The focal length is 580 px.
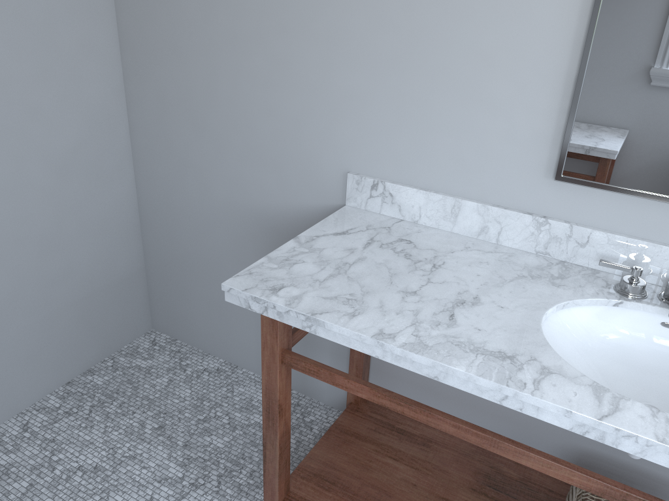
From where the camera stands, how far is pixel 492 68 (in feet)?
4.97

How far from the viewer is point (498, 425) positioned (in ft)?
6.32

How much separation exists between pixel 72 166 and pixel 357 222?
111 centimetres

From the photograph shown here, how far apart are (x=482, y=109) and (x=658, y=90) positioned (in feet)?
1.37

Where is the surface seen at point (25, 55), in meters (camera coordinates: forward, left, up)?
(1.86, 0.99, 0.63)

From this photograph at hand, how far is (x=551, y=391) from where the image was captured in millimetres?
1093

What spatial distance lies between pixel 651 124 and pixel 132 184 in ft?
6.17

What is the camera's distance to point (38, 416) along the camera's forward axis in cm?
218

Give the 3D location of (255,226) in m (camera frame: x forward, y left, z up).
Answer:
(2.15, 0.29, 0.09)

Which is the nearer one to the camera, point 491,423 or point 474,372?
point 474,372

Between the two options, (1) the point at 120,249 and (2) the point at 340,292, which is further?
(1) the point at 120,249

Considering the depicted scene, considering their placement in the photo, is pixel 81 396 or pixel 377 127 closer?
pixel 377 127

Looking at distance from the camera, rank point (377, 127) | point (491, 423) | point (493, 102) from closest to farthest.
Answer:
point (493, 102) → point (377, 127) → point (491, 423)

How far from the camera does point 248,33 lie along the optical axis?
1851mm

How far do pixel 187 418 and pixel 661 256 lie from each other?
1.69m

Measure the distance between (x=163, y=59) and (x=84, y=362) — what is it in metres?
1.27

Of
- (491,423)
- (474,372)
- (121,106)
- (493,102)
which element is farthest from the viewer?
(121,106)

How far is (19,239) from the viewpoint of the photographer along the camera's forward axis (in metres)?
2.01

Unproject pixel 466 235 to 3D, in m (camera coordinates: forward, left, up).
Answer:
(1.71, -0.39, 0.05)

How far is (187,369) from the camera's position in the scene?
8.09 feet

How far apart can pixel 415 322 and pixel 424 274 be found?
0.74ft

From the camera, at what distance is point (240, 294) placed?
1.38 metres

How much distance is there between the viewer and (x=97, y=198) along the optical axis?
225 centimetres
